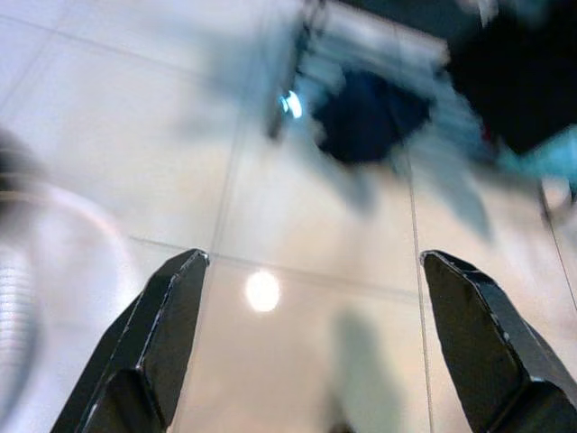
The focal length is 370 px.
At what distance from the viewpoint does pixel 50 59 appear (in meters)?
0.86

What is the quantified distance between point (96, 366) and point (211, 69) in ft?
3.44

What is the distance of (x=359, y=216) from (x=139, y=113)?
1.974 ft

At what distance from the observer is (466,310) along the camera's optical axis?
3.39 inches

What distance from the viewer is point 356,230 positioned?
92.6 cm

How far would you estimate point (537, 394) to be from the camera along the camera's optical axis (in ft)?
0.21

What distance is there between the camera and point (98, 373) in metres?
0.07

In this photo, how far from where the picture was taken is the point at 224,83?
1.00m

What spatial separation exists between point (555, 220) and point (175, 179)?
114.1 cm

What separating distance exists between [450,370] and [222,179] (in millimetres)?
817

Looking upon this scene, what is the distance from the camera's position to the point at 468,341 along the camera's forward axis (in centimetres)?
8.5

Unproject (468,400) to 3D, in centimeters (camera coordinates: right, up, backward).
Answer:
(4.1, -4.3, -8.5)

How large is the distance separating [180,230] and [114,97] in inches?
14.92

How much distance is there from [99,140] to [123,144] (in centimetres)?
5.1

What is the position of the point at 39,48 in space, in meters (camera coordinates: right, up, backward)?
(-0.602, 0.398, -0.864)

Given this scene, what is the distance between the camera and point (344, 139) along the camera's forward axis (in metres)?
0.98

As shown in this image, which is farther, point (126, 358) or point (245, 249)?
point (245, 249)

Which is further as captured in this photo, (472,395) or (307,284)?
(307,284)

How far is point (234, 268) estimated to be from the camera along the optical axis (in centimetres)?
80.3

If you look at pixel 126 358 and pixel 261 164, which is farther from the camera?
pixel 261 164

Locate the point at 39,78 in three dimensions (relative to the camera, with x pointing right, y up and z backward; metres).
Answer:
(-0.583, 0.317, -0.838)
